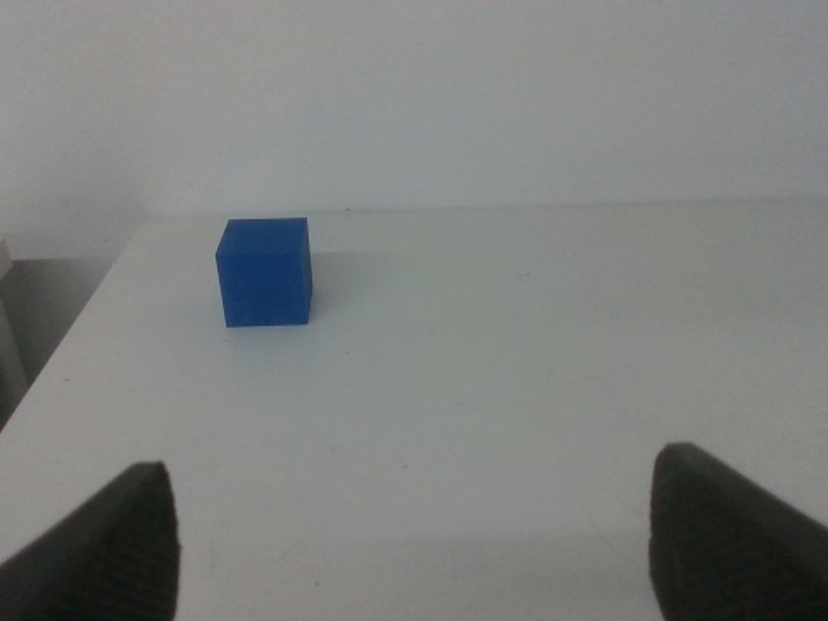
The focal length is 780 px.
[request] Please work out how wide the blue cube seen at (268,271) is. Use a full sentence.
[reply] A gripper closing on the blue cube seen at (268,271) needs an opening of about 5.6 cm.
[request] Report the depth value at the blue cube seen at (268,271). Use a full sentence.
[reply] The z-distance from the camera to the blue cube seen at (268,271) is 47.2 cm.
